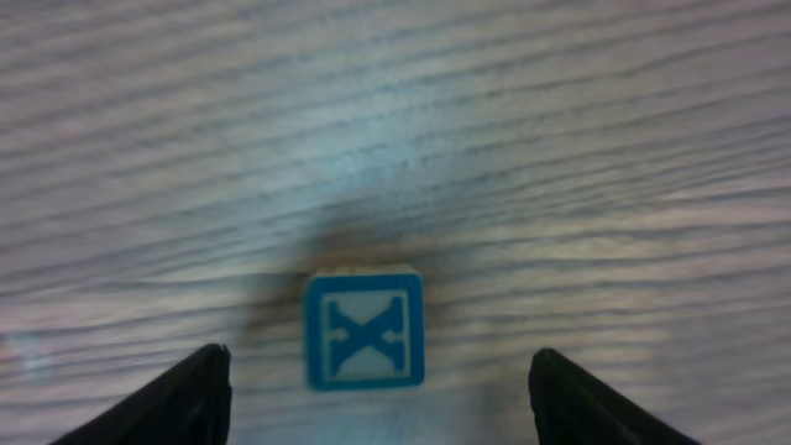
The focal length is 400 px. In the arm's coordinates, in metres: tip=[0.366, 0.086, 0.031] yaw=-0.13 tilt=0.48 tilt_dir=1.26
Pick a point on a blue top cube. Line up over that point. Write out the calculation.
Blue top cube: at (363, 303)
Spot straight below the gripper: (388, 358)
Gap right in the picture ≈ -0.006 m
Gap up in the picture ≈ 0.014 m
Picture right, in the arm's axes = (cos(yaw), sin(yaw)) = (cos(-0.13), sin(-0.13)) = (0.992, -0.130)
Picture up, in the arm's axes = (-sin(yaw), cos(yaw)) = (0.130, 0.992)
Move = gap right * picture right + gap up * picture up = -0.006 * (0.992, -0.130) + 0.014 * (0.130, 0.992) = (-0.004, 0.015) m
Goal = tip + move = (0.366, 0.086) + (-0.004, 0.015) = (0.362, 0.101) m
Length of the move = sqrt((-0.004)^2 + 0.015^2) = 0.016 m
Lined up to begin with (within 0.02 m)? 0.016 < 0.02, so yes
